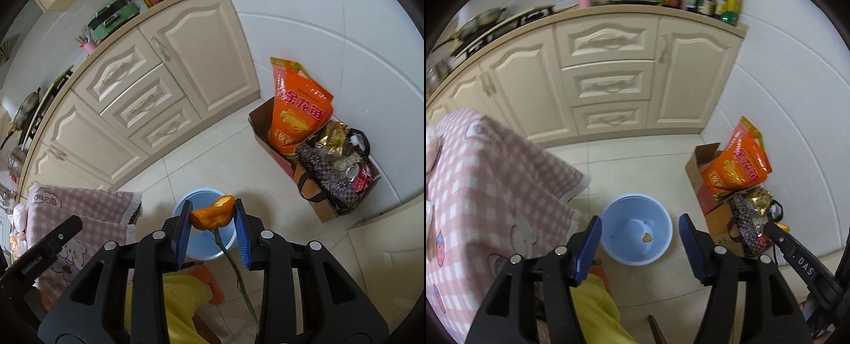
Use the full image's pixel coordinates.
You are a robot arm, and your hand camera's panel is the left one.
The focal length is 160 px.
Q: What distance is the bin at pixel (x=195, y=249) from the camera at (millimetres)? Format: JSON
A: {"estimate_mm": 542}
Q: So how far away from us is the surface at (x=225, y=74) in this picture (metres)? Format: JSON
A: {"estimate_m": 0.774}
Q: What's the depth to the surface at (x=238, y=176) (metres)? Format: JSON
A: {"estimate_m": 0.827}
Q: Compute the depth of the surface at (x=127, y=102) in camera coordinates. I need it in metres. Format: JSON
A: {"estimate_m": 0.680}
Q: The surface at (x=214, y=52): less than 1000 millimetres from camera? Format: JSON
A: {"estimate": true}
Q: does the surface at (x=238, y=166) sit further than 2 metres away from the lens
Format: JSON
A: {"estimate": false}
